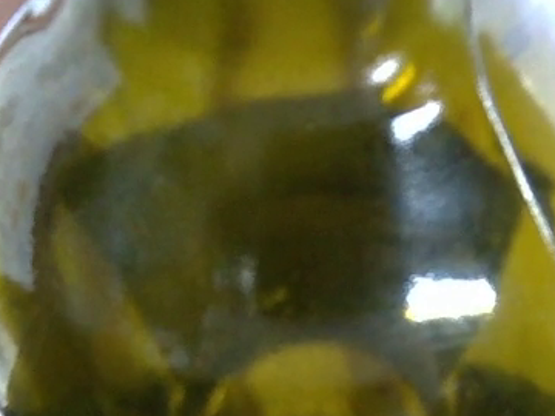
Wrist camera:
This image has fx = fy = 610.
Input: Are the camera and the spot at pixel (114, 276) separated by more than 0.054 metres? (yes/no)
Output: Yes.
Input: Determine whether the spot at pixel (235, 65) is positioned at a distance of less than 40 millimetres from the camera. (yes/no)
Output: No.
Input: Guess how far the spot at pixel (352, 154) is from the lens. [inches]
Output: 2.7 inches.
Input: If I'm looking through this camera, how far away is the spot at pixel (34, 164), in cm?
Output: Its depth is about 7.6 centimetres.
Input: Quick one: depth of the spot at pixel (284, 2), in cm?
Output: 6.8 centimetres or so.
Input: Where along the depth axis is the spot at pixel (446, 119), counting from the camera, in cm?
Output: It's roughly 6.8 centimetres from the lens.
